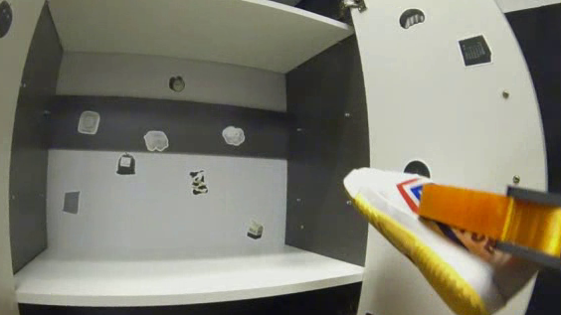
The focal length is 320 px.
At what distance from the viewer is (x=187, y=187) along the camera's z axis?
553mm

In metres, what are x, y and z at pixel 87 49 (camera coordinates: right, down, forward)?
(-0.341, -0.244, 0.480)

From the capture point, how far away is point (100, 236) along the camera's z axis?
473 millimetres

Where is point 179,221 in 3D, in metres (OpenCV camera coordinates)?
(-0.180, 0.130, 0.540)

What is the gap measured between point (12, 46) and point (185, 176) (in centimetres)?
39.8

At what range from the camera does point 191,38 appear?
1.668 ft

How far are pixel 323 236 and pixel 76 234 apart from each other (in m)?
0.43

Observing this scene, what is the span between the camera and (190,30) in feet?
1.57

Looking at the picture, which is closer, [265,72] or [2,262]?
[2,262]

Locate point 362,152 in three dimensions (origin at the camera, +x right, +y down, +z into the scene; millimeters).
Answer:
(123, -10, 462)

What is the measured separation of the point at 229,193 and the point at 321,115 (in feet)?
0.78

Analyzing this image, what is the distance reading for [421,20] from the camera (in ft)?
1.18

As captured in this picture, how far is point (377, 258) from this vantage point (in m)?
0.40

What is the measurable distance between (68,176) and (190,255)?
10.53 inches

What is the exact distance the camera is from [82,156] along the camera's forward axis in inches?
18.55

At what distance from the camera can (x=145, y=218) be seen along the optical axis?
51.3 centimetres

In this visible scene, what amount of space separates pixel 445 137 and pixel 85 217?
0.56 meters

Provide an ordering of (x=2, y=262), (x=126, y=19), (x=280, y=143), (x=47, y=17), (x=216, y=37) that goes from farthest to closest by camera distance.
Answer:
1. (x=280, y=143)
2. (x=216, y=37)
3. (x=126, y=19)
4. (x=47, y=17)
5. (x=2, y=262)

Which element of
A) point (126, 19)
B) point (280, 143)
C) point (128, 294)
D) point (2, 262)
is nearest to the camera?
point (2, 262)

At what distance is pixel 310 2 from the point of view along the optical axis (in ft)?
1.96

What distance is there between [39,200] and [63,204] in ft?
0.19

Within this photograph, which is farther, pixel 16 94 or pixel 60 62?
pixel 60 62
